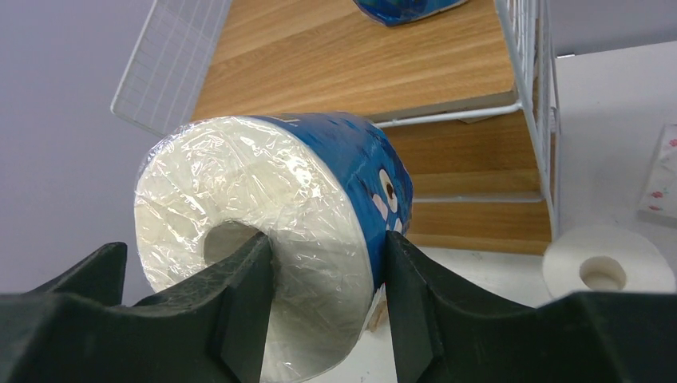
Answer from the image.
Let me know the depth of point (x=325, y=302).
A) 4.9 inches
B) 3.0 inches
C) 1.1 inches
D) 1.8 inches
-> A)
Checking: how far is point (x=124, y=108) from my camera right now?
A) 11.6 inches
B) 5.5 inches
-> A)
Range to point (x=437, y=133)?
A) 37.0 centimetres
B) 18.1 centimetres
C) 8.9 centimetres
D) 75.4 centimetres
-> A)
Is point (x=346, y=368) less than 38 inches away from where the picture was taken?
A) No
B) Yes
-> B)
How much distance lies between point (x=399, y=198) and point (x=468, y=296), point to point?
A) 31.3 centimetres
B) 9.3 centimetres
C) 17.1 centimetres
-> B)
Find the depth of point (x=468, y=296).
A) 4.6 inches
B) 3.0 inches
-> B)
